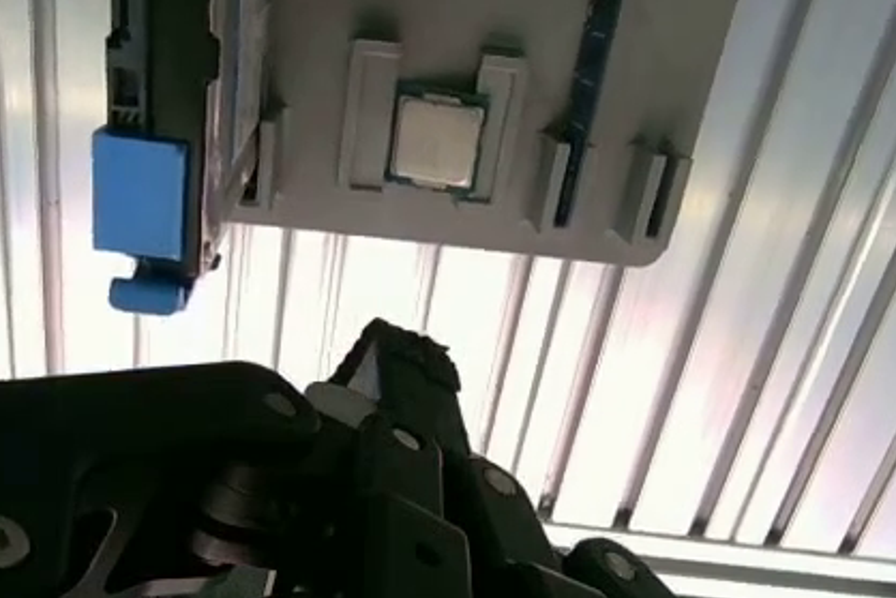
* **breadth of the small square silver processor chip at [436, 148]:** 3.2 centimeters
